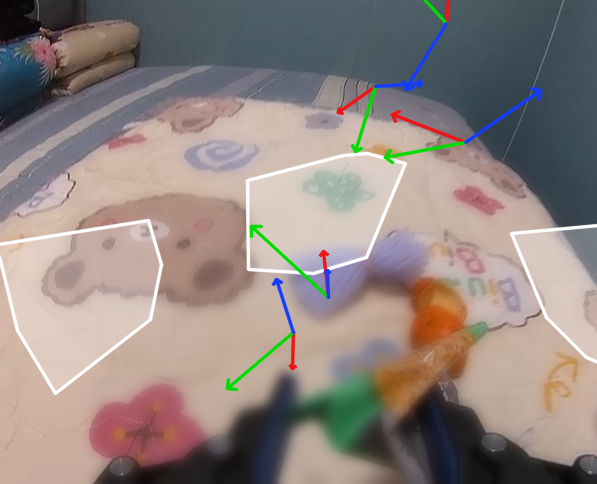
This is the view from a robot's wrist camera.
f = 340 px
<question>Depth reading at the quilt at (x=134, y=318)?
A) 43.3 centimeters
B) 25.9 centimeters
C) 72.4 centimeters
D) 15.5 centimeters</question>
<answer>B</answer>
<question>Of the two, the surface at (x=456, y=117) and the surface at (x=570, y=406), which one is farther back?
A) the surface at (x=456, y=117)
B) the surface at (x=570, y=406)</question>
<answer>A</answer>
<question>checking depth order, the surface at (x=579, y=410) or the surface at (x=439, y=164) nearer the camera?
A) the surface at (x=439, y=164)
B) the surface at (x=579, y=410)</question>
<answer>B</answer>
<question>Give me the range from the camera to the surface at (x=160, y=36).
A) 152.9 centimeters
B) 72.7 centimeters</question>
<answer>A</answer>
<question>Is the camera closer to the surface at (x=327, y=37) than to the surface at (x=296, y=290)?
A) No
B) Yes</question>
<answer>A</answer>
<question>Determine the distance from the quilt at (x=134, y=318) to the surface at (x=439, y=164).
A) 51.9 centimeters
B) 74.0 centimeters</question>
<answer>A</answer>
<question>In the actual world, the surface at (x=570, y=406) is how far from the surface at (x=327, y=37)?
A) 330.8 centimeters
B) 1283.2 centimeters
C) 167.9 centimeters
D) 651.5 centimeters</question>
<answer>C</answer>
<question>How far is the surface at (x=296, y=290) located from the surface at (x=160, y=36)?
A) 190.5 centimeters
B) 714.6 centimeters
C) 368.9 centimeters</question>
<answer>A</answer>
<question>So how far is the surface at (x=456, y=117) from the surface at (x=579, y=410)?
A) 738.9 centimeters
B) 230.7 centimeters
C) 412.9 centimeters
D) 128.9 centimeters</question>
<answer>D</answer>
